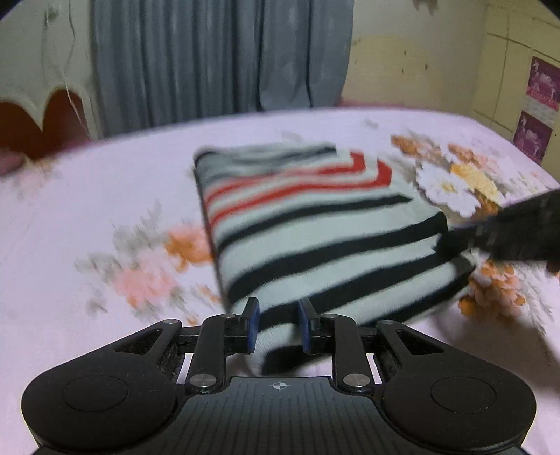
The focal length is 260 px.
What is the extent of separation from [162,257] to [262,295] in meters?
0.124

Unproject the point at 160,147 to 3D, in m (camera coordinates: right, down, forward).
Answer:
(-0.225, -0.173, 0.435)

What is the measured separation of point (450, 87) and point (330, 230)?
8.683 feet

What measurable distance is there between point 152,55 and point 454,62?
2502 millimetres

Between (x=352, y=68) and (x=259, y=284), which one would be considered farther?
(x=352, y=68)

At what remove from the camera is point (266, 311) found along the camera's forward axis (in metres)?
0.164

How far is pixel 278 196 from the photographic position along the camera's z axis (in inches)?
9.80

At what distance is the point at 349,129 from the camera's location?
530 mm

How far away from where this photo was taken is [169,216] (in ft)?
0.949

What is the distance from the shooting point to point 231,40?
117.4 centimetres

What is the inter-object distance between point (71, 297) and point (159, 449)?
24.4cm

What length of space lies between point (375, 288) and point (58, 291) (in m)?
0.305

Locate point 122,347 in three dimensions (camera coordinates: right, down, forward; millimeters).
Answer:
(-53, 36, 72)

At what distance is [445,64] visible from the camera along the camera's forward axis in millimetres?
1609

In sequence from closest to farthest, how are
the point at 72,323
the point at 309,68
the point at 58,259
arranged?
1. the point at 72,323
2. the point at 58,259
3. the point at 309,68

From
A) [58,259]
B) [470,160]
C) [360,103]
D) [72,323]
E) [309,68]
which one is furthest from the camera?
[360,103]

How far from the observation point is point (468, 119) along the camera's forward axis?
729mm

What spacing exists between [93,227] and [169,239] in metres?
0.121

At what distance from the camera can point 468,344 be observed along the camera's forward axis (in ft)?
0.581

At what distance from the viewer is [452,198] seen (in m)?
0.352

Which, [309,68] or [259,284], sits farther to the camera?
[309,68]

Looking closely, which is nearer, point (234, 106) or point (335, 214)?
point (335, 214)

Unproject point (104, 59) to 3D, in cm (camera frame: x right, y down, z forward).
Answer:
(-98.0, -100.2, 93.5)
